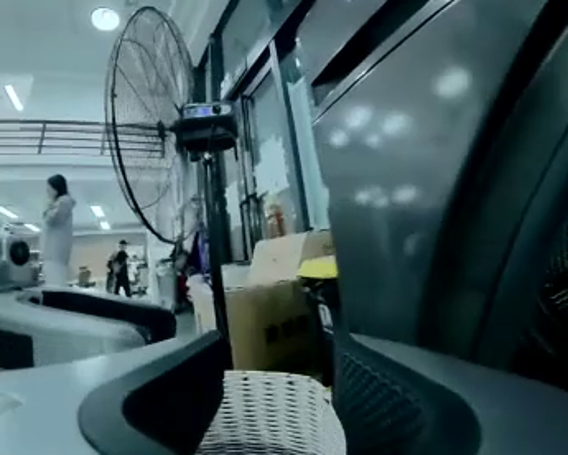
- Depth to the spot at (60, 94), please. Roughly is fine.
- About 361 cm.
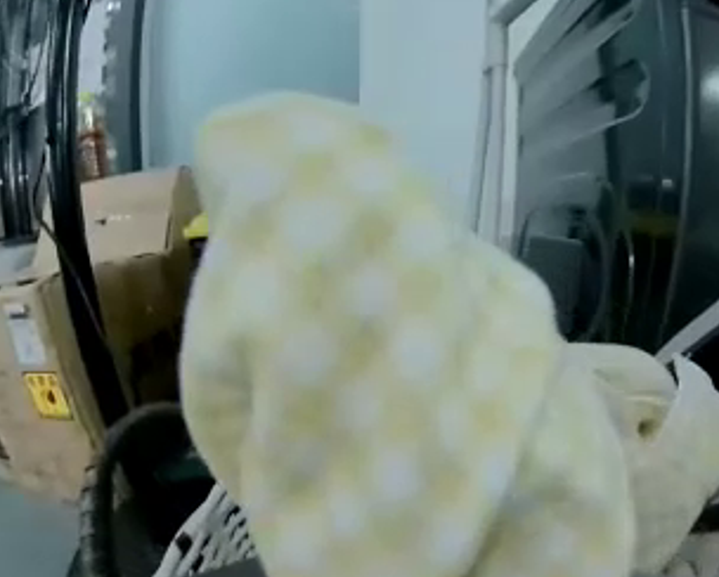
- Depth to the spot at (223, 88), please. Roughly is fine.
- About 126 cm.
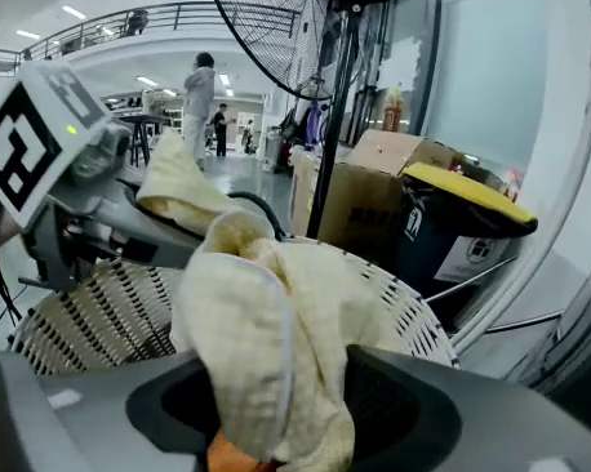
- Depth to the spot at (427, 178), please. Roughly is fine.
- About 51 cm.
